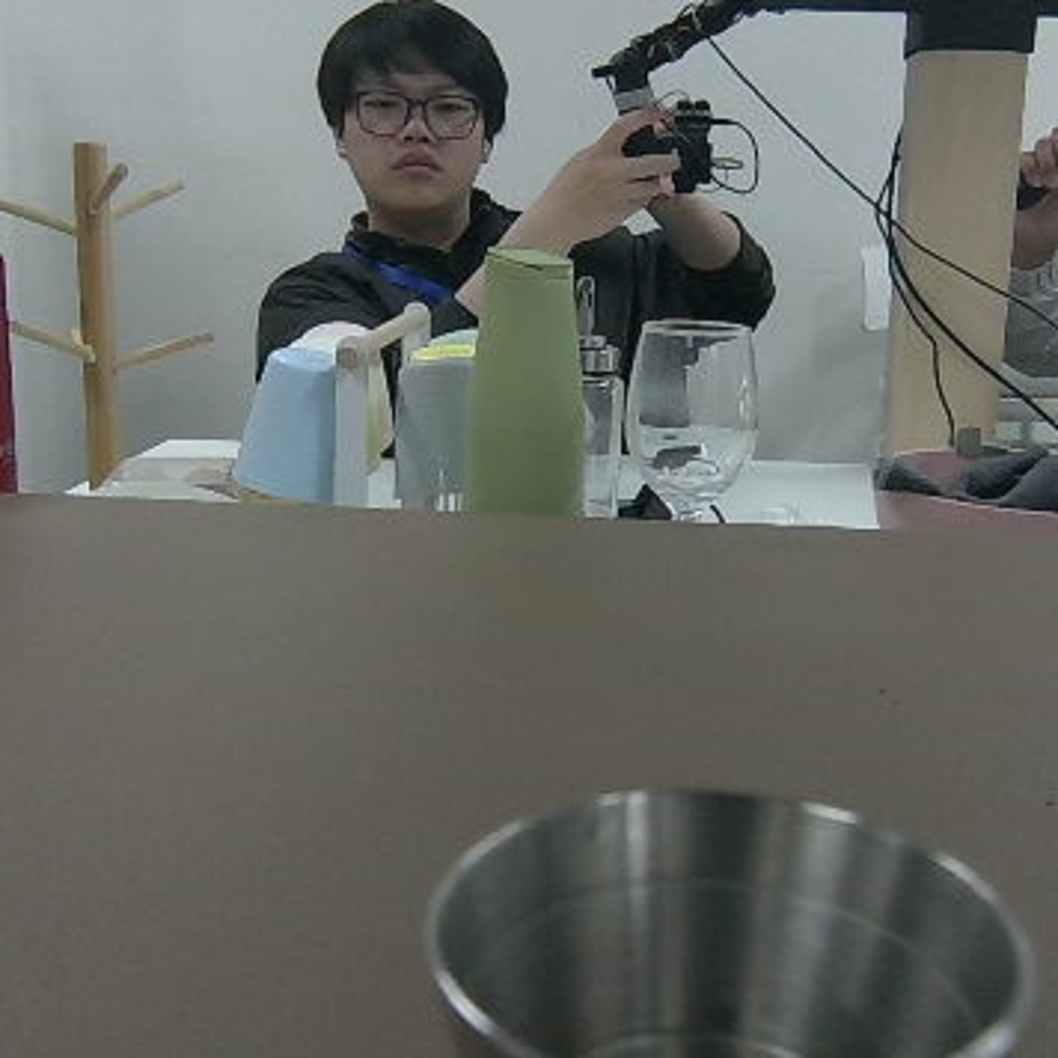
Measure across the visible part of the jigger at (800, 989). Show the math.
True span ≈ 10.2 cm
Endpoints: (441, 989), (1032, 989)
Span in pixels = 1032 − 441 = 591 px
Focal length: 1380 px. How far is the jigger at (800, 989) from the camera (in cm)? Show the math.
Distance = focal length × true span / span in pixels = 1380 × 10.2 / 591 = 23.8 cm
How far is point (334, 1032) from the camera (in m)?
0.285
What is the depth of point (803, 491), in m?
1.262
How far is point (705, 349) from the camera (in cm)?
77.5
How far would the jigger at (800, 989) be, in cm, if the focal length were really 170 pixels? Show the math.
Distance = focal length × true span / span in pixels = 170 × 10.2 / 591 = 2.9 cm
